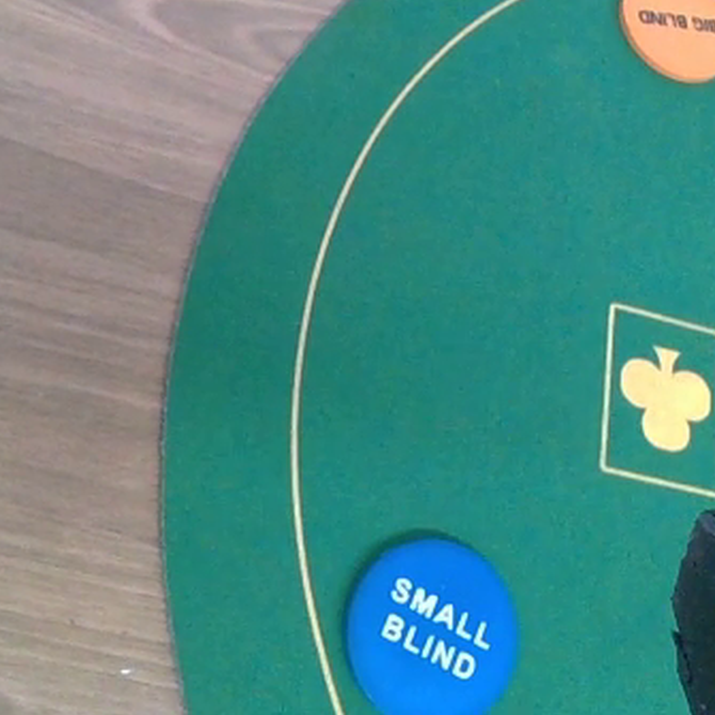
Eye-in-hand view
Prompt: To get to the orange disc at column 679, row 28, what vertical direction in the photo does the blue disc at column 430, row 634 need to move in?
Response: Up

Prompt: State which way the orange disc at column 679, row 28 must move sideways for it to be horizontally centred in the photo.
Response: Left

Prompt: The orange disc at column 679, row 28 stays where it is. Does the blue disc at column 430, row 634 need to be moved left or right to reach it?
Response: Right

